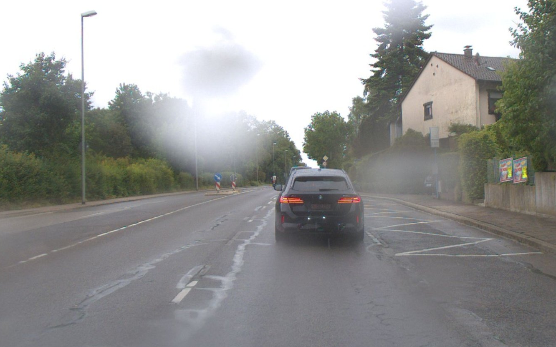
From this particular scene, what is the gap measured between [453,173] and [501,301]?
22.6m

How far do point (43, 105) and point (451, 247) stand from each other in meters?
29.4

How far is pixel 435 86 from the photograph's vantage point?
48.0 metres

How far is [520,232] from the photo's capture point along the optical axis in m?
14.7

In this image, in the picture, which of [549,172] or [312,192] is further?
[549,172]

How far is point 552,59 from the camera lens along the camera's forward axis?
14.9 meters

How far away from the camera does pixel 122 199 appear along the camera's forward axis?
50.3 m

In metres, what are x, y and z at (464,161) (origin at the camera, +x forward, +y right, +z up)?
(26.44, 7.43, 0.47)

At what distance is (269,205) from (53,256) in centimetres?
402

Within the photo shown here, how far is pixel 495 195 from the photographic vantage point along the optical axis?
23.2 m

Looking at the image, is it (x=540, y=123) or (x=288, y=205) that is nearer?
(x=288, y=205)

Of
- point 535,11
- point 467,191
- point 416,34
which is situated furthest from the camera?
point 416,34

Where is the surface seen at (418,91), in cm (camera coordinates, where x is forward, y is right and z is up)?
(5015, 1062, 592)

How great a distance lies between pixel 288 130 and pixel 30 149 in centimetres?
2810

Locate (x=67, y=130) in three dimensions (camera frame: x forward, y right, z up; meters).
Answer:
(39.10, -11.91, 2.31)

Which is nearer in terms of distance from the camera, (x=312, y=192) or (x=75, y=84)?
(x=312, y=192)

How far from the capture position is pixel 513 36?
16.2 m

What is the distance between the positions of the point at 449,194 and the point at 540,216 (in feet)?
39.9

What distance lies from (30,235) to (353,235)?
30.2ft

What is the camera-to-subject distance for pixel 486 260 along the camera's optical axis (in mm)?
10848

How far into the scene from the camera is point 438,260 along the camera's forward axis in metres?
11.0

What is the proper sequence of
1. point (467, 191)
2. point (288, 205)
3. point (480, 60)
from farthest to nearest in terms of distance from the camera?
point (480, 60) → point (467, 191) → point (288, 205)

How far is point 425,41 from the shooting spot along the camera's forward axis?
61.6 meters
